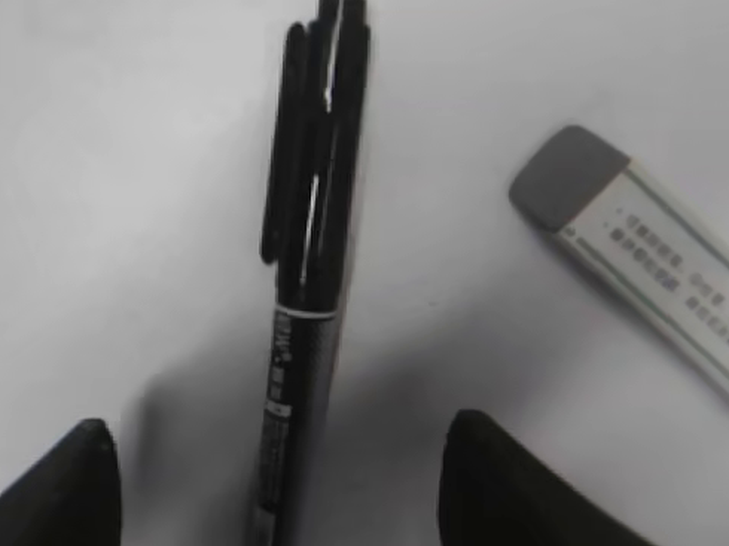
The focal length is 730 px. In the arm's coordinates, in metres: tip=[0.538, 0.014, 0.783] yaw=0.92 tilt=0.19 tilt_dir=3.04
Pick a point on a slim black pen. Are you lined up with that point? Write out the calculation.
Slim black pen: pixel (301, 335)
Going straight down, the gripper lands at: (283, 475)
Error right in the image ≈ 0.003 m
Error up in the image ≈ 0.025 m
Image right, in the arm's axes = (cos(yaw), sin(yaw)) = (cos(0.92), sin(0.92)) = (0.606, 0.796)
Image up, in the arm's axes = (-sin(yaw), cos(yaw)) = (-0.796, 0.606)
Move = error right × image right + error up × image up = 0.003 × (0.606, 0.796) + 0.025 × (-0.796, 0.606) = (-0.018, 0.018) m
Goal = tip + move = (0.538, 0.014) + (-0.018, 0.018) = (0.520, 0.032) m
Distance to move = √((-0.018)² + 0.018²) = 0.025 m
Lined up (within 0.02 m)? 0.025 ≥ 0.02, so no
